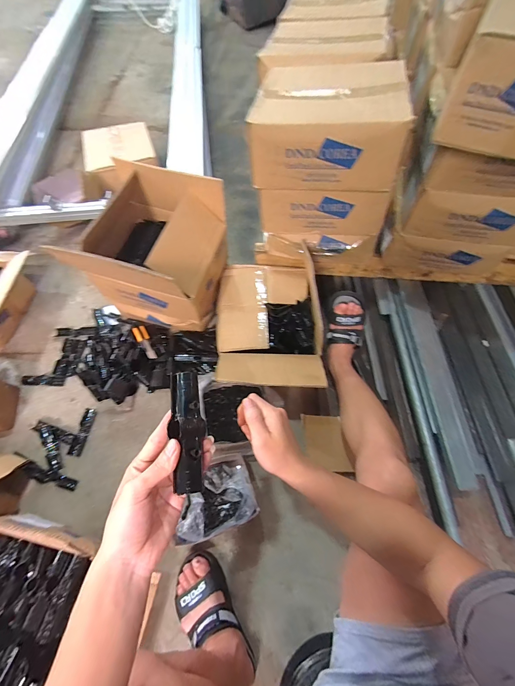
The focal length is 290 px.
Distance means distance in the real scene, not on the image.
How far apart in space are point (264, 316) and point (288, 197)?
307 millimetres

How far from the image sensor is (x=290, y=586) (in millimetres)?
652

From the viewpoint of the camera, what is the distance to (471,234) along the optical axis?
2.214 ft

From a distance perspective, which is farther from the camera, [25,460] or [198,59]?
[198,59]

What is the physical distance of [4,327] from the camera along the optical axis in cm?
90.0

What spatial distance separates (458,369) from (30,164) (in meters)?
1.87

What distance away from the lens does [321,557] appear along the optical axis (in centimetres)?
69.7

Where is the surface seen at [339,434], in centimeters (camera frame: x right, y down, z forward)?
(21.2, 23.9, 74.1)

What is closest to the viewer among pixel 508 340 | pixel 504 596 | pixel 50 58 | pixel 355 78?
pixel 504 596

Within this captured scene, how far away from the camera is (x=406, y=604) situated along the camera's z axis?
0.42 meters

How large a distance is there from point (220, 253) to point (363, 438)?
0.62 meters

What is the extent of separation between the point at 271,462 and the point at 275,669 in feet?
1.81

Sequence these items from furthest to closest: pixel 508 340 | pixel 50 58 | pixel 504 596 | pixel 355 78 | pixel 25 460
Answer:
pixel 50 58
pixel 508 340
pixel 25 460
pixel 355 78
pixel 504 596

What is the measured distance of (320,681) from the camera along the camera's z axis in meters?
0.46

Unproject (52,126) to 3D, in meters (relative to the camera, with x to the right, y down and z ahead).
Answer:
(-1.080, -1.142, 1.506)

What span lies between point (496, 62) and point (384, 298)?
0.60 metres

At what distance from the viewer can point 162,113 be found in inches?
65.23

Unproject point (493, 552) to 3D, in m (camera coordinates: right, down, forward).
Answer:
(0.567, 0.503, 0.687)

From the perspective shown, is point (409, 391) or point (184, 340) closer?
point (409, 391)

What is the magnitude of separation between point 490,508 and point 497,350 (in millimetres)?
443

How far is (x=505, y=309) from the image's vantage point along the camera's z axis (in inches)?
35.51

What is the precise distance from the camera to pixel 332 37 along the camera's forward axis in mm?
780
